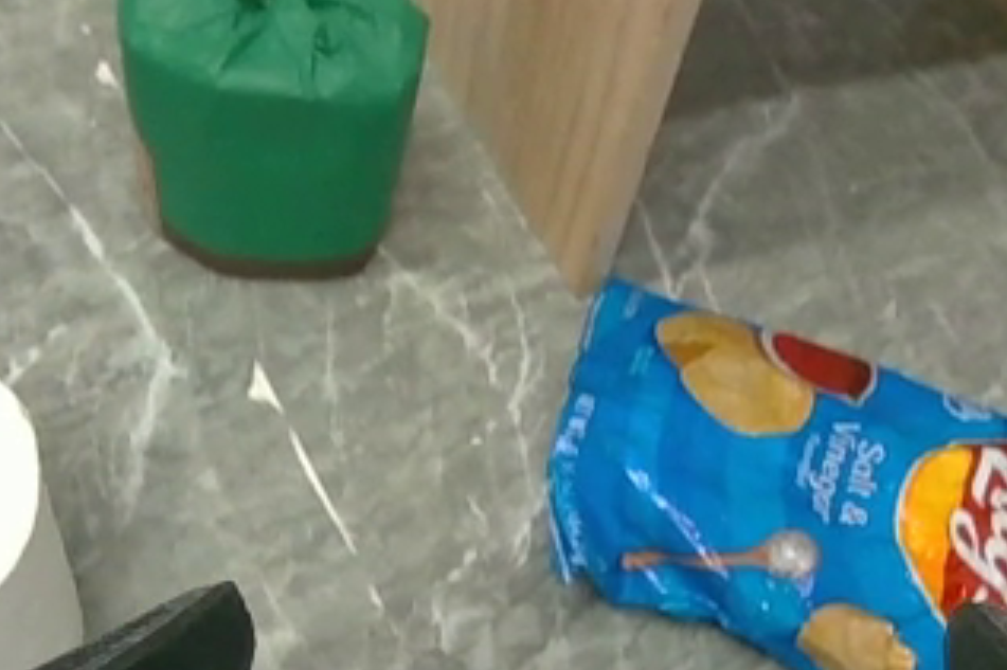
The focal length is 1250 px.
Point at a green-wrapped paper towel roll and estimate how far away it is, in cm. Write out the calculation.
Position in the image: (274, 42)
Edge pixels: (125, 70), (410, 118)
Apparent size = √((410 − 125)² + (118 − 70)²) = 289 px
Real size ≈ 10.6 cm
Distance = focal length × real size ÷ apparent size = 1250 × 10.6 ÷ 289 = 45.8 cm
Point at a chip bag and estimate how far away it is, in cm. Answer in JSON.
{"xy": [754, 484], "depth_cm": 49.8}
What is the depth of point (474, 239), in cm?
58.7
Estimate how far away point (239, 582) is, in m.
0.468
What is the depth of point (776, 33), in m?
0.730
